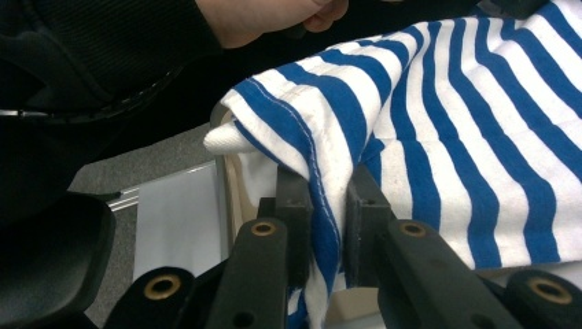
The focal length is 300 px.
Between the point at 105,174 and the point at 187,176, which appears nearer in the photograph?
the point at 187,176

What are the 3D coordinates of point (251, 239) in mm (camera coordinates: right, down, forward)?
(-9, 17, 67)

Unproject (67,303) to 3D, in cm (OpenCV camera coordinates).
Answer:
(-13.5, 8.5, 17.9)

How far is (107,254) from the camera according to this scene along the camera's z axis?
0.703 feet

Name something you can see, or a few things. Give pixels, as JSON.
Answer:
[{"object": "cloth", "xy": [445, 124]}]

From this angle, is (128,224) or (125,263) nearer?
(125,263)

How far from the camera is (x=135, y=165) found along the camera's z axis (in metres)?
1.30

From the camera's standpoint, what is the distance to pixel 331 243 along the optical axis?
8.4cm

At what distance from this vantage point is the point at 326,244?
3.33 inches

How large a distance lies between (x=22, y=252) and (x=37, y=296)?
0.04 metres

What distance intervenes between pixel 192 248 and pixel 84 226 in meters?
0.08

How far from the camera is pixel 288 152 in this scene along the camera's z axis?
9.4 centimetres

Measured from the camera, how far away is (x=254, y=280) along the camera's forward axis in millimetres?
55

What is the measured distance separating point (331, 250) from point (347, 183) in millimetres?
21

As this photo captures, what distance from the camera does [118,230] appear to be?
3.598ft

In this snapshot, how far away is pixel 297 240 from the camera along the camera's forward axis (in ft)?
0.25

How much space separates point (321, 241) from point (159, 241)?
0.23 m
